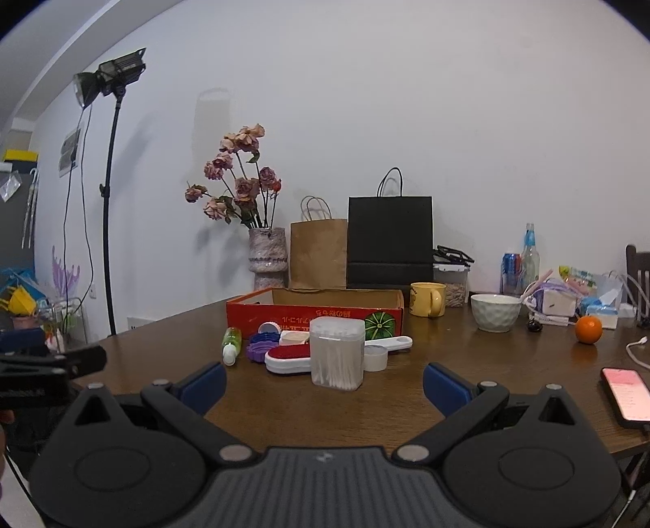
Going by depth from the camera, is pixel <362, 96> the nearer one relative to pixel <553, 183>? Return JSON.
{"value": false}
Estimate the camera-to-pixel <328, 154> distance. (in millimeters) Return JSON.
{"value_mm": 973}
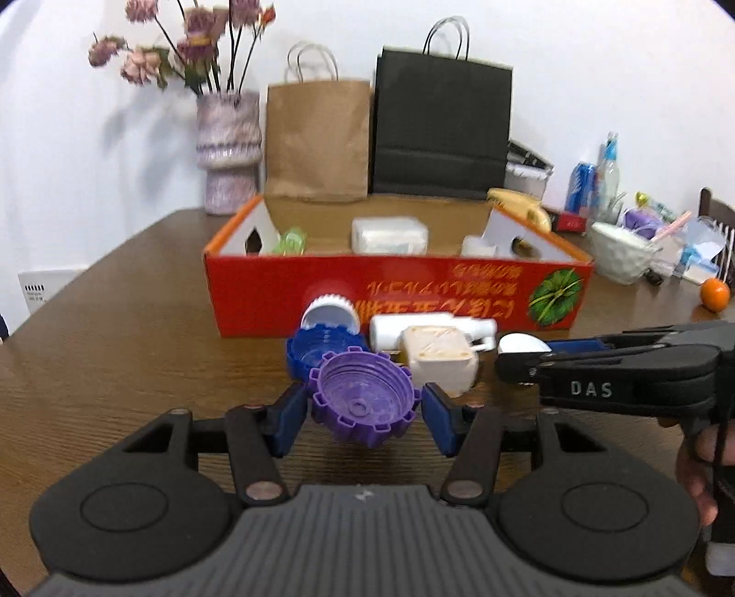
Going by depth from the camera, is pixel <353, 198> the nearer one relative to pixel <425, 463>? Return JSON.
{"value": false}
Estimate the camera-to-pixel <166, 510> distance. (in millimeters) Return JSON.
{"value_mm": 47}
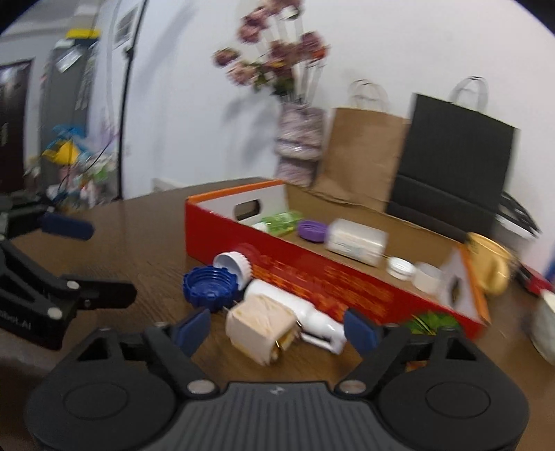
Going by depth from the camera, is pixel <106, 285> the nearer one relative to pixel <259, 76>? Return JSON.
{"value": true}
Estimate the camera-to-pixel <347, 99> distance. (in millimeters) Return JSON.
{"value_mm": 608}
